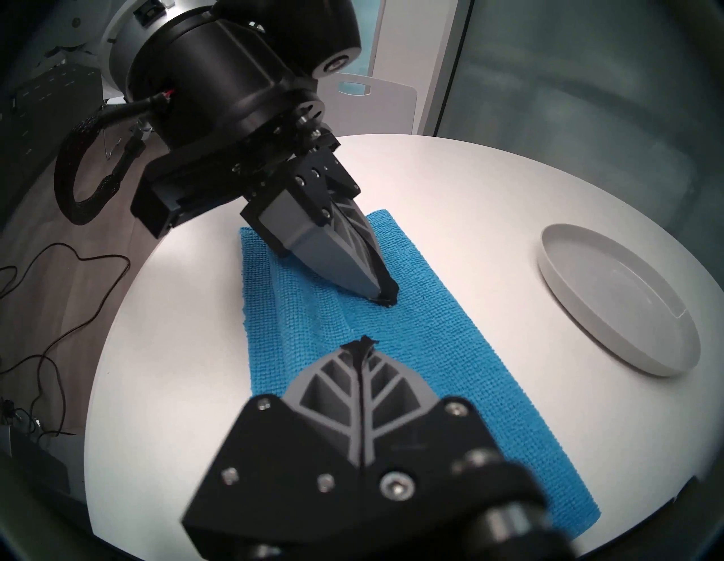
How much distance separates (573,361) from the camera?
0.156 meters

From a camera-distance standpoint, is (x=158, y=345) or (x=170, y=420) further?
(x=158, y=345)

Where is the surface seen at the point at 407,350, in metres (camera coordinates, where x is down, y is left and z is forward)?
(0.040, -0.025, 0.140)

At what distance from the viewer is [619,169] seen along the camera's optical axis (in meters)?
0.615

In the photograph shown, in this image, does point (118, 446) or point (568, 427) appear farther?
point (568, 427)

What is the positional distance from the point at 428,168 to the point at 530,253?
198 mm

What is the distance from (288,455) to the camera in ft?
0.186

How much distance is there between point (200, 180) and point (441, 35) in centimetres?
122.4

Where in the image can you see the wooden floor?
(58, 274)

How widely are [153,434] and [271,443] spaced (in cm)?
7.4

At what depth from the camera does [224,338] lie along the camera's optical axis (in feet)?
0.438

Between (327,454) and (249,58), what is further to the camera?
(249,58)

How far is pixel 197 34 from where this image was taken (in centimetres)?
9.3

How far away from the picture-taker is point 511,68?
2.605ft

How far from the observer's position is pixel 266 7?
90 millimetres

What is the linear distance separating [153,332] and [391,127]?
1020 millimetres

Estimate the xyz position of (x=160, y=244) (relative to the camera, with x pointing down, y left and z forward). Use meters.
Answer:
(-0.020, 0.136, 0.177)

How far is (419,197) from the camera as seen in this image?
0.300 meters
